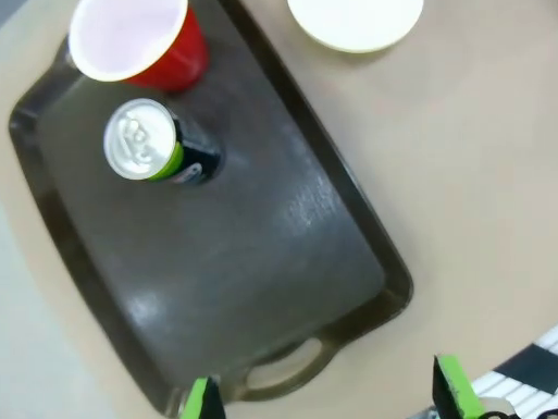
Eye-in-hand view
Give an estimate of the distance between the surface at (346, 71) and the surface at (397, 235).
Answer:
The estimated distance from the surface at (397, 235) to the surface at (346, 71) is 159 mm.
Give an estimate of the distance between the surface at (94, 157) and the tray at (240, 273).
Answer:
The estimated distance from the tray at (240, 273) to the surface at (94, 157) is 177 mm.
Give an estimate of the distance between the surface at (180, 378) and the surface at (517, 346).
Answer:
The estimated distance from the surface at (517, 346) to the surface at (180, 378) is 351 mm.
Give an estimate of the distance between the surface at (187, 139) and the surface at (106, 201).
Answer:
The estimated distance from the surface at (106, 201) to the surface at (187, 139) is 134 mm.
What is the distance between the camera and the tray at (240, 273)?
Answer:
The tray at (240, 273) lies at roughly 343 mm from the camera.
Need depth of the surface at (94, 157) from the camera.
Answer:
In camera coordinates, the surface at (94, 157) has a depth of 345 mm.
